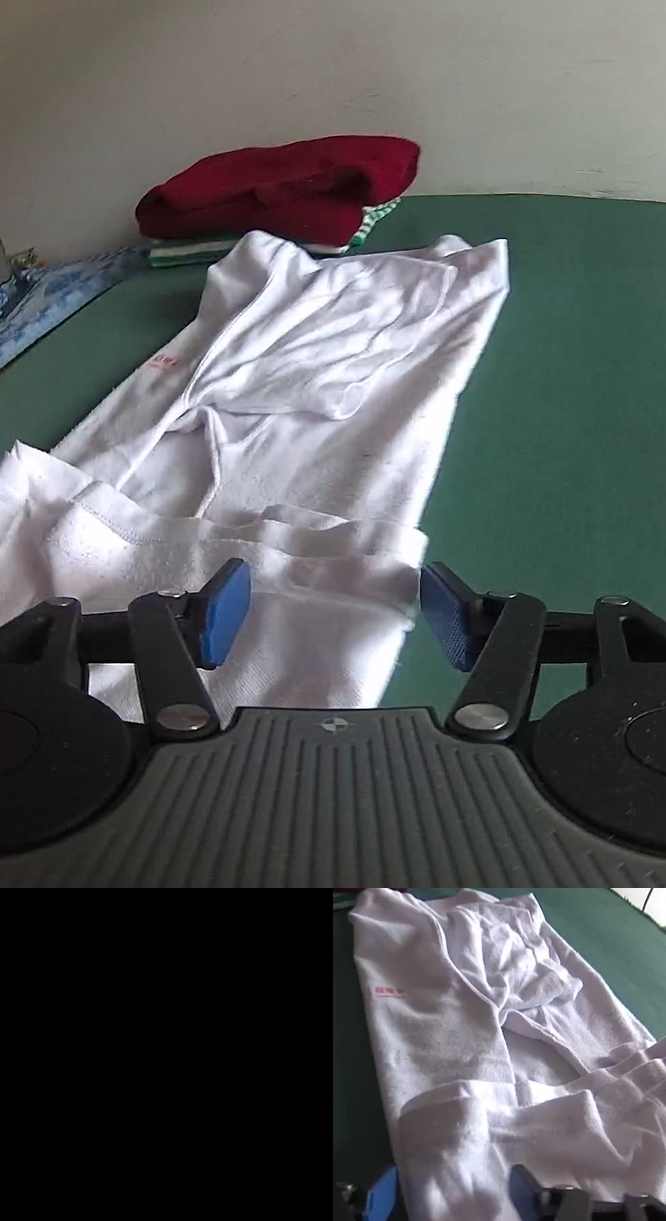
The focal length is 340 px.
Can you tell how far the white shirt located at <476, 1068> is from the camera? Answer in centimeters. 22.6
what is distance of the spot at pixel <336, 1161> to the camera
Answer in centimeters. 17.5
Checking: how far is the spot at pixel <502, 924> from my camera right now? Answer in centimeters. 36.9
Between the spot at pixel <577, 1085> and the spot at pixel <369, 907>, which is further from where the shot was taken? spot at pixel <369, 907>
